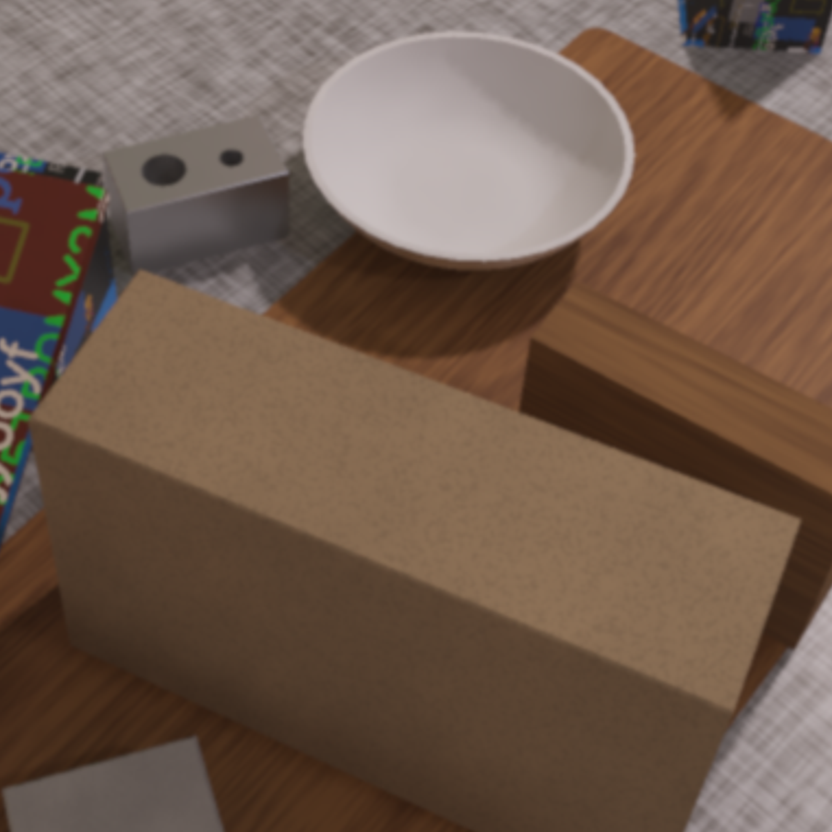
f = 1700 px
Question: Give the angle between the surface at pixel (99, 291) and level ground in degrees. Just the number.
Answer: 90

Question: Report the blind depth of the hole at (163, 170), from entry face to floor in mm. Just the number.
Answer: 13

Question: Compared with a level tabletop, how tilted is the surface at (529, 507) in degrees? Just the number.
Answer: 0

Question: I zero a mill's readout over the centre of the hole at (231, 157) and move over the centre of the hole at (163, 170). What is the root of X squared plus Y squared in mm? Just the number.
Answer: 27

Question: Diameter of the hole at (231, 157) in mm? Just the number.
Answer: 10

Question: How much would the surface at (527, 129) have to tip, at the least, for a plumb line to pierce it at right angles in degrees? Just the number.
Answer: 35

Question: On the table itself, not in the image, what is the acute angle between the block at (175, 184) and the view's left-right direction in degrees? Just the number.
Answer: 22

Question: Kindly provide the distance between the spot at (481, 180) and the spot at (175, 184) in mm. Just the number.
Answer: 128

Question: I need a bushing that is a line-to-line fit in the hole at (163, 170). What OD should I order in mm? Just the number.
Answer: 17

